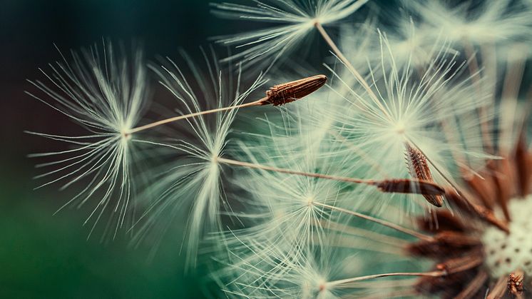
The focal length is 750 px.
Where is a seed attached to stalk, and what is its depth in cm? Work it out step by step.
Location: (271, 98)
Endpoints: (125, 133), (325, 82)
Size in the image = √((325 - 125)² + (133 - 82)²) = 206 px
Actual size ≈ 1.1 cm
Distance from the camera = focal length · actual size / size in the image = 750 · 1.1 / 206 = 4.0 cm
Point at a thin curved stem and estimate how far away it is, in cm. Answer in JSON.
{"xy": [386, 275], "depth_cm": 4.1}
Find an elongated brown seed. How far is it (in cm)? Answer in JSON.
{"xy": [410, 187], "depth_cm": 3.9}
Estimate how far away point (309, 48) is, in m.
0.052
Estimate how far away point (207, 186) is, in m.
0.045
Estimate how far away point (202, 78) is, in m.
0.053
